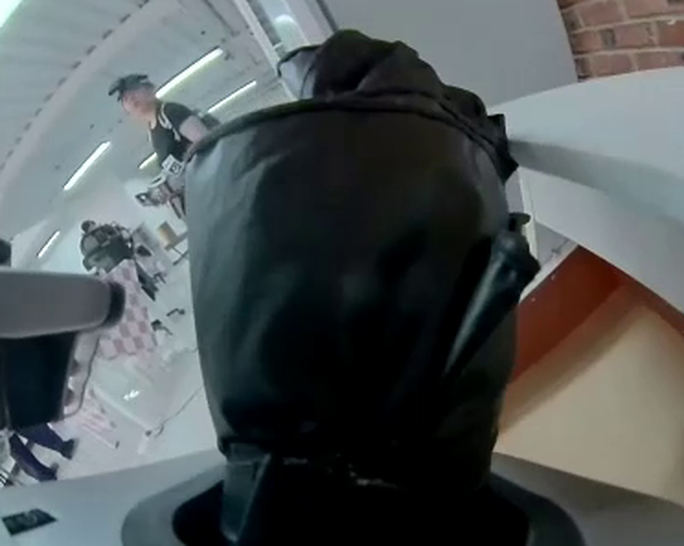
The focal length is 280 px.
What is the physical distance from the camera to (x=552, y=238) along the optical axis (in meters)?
0.20

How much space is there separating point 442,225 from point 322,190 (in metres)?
0.03

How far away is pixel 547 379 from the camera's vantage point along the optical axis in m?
0.22

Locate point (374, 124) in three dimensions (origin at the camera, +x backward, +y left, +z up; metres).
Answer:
(-0.067, -0.008, 0.038)

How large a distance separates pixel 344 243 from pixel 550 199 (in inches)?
7.08

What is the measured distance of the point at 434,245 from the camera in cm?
6.7

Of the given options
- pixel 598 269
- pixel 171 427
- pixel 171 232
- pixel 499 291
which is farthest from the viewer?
pixel 171 232

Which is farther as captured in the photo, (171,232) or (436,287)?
(171,232)

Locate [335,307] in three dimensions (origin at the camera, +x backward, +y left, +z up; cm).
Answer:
(-6.6, 0.2, -0.8)

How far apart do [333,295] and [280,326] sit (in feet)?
0.05

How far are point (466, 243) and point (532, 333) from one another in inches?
9.12

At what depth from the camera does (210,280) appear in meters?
0.07

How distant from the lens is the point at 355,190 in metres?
0.07

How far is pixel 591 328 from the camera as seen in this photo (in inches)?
8.59

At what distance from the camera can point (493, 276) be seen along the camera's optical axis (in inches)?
2.57

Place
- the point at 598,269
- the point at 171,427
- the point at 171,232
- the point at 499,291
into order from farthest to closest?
the point at 171,232 > the point at 171,427 > the point at 598,269 > the point at 499,291

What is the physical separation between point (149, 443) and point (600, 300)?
1.90m

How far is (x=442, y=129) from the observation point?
70mm

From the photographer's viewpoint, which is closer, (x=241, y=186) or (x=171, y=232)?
(x=241, y=186)

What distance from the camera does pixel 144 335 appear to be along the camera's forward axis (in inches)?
55.81

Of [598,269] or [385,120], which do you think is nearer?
[385,120]

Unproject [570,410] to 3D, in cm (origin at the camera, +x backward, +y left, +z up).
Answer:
(-18.8, -21.1, -12.0)

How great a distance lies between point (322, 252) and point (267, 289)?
0.02 metres
